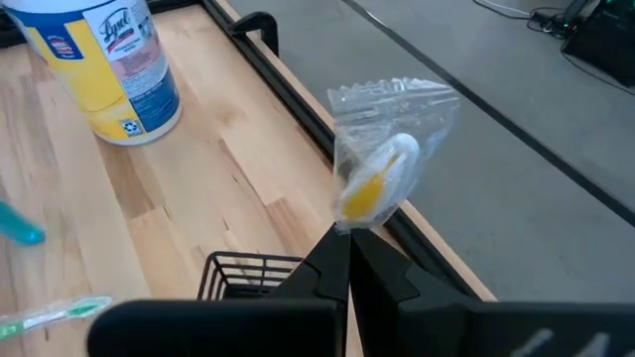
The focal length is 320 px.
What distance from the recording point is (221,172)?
0.373 metres

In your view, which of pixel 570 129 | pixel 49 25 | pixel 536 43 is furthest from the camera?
pixel 536 43

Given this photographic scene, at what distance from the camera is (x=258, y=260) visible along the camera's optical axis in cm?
31.5

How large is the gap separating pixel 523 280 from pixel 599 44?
1.791 m

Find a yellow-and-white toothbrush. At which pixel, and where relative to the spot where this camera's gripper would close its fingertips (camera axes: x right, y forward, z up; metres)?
[382, 178], offset (0.011, -0.003, 0.019)

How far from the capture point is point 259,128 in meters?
0.415

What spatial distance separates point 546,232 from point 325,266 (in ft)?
5.292

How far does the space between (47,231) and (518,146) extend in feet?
6.083

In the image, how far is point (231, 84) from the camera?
45.9 centimetres

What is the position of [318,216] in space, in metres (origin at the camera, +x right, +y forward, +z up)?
(0.001, 0.349, -0.040)

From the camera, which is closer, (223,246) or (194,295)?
(194,295)

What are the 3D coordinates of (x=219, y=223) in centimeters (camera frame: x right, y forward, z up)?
(-10.2, 33.6, -4.6)

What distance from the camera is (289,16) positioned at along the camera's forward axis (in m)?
2.185

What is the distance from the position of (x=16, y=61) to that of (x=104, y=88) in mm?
271

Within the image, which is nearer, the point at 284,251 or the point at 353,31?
the point at 284,251

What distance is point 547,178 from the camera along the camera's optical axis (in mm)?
1521

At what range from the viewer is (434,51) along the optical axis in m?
2.068

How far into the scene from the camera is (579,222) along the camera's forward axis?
139.3 centimetres
